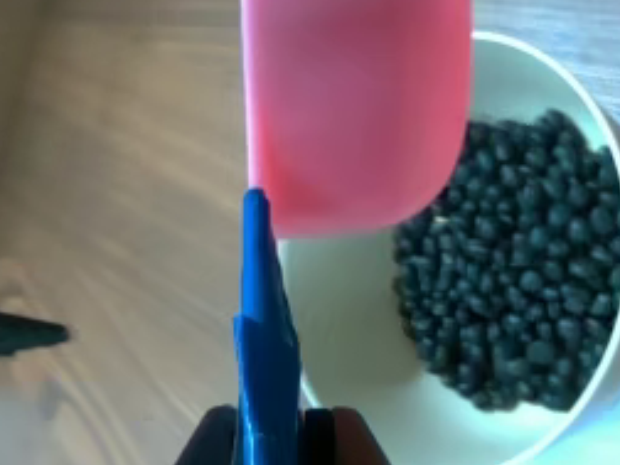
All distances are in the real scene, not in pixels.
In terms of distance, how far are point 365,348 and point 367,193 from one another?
0.248 meters

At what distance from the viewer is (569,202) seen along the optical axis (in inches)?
12.31

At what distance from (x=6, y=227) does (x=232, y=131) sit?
0.447 m

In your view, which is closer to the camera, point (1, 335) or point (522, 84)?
point (522, 84)

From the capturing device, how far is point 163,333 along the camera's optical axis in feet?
2.070

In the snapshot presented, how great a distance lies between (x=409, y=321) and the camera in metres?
0.372

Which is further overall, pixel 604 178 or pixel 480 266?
pixel 480 266

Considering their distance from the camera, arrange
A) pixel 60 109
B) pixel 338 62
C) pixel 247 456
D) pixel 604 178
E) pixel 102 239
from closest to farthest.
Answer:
pixel 247 456 < pixel 338 62 < pixel 604 178 < pixel 102 239 < pixel 60 109

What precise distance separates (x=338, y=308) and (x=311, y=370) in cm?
3.5

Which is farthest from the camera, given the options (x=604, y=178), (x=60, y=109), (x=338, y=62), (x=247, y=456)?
(x=60, y=109)

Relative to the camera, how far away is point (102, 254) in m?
0.725

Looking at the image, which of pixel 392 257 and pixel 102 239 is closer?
pixel 392 257

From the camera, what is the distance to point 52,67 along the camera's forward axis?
87.7 centimetres

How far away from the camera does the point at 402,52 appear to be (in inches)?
4.68

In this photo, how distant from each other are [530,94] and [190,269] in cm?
35.1

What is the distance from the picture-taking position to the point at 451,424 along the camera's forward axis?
0.337 metres

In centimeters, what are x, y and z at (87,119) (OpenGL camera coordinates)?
(-22.3, 11.4, -78.8)

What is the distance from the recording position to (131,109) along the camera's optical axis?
722mm

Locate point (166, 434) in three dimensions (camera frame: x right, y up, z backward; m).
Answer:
(-0.107, -0.149, -0.609)

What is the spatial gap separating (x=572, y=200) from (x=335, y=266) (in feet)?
0.371

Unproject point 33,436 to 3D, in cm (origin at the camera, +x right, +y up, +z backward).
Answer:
(-26.8, -19.7, -78.8)

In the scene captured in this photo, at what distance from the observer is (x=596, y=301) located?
30.4cm

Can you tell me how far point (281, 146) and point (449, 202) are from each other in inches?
9.59
